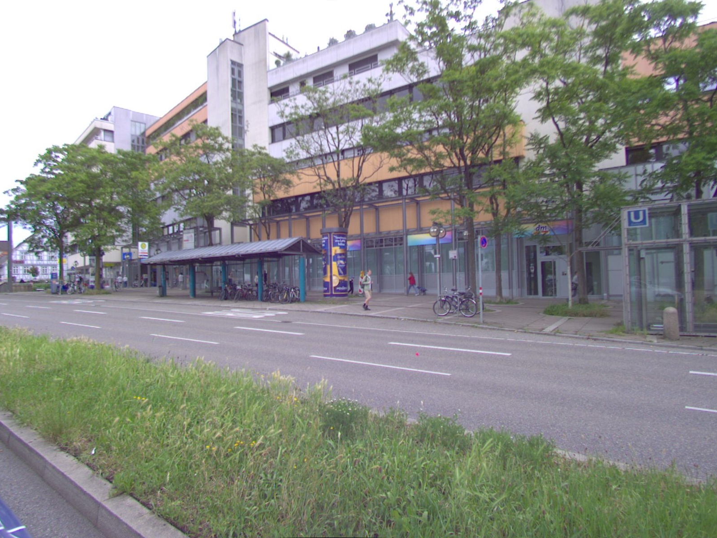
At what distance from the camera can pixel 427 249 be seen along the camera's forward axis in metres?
31.9

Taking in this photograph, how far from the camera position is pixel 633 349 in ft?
36.1

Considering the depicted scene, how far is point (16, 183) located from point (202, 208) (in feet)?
67.2

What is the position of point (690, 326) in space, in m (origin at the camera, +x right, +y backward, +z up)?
(10.11, -14.24, -1.71)

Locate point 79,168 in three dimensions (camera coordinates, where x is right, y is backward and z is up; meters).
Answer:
(-23.01, -35.63, 8.02)

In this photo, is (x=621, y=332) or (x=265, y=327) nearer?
(x=621, y=332)

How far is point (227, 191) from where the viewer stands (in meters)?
35.1

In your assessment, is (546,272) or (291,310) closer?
(291,310)

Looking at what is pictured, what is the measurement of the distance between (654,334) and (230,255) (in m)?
21.0

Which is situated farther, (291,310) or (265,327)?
(291,310)

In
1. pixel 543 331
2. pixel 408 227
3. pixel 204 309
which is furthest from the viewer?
pixel 408 227

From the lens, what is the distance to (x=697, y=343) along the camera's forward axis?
11202 mm

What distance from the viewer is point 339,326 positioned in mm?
16281

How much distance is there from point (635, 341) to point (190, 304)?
905 inches

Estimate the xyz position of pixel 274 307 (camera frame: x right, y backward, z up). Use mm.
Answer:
(-4541, -23815, -2023)

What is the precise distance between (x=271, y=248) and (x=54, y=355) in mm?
19326

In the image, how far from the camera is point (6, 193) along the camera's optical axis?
1448 inches

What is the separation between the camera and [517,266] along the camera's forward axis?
93.7 ft

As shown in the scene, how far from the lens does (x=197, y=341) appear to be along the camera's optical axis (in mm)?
11135

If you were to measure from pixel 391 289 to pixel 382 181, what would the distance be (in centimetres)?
796

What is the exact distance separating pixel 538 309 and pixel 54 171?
138 feet

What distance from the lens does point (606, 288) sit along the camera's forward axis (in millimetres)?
25733

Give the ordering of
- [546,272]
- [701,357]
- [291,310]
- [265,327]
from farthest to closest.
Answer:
[546,272] → [291,310] → [265,327] → [701,357]
